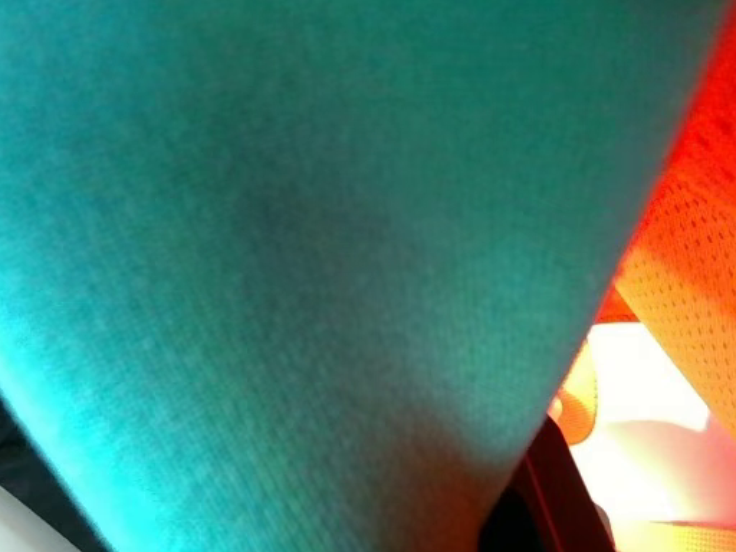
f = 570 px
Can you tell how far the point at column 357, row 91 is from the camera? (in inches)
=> Depth: 2.3 in.
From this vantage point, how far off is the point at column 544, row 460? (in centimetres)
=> That's 6.7 cm.
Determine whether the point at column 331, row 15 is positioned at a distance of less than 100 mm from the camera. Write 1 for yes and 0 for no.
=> 1
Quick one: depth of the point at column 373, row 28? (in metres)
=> Roughly 0.057 m.
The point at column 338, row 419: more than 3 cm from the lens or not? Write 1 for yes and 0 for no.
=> 1
